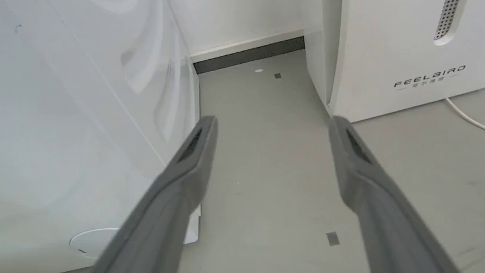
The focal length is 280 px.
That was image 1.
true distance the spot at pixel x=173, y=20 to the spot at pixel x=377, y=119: 21 in
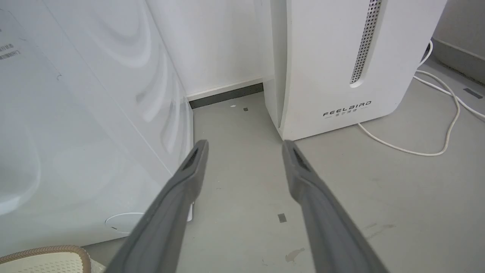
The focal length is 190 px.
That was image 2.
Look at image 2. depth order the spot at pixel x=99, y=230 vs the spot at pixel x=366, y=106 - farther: the spot at pixel x=366, y=106
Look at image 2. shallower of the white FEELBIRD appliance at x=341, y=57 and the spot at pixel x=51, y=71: the spot at pixel x=51, y=71
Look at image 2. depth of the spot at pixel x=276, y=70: 18 in
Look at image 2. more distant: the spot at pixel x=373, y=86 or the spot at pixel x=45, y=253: the spot at pixel x=373, y=86
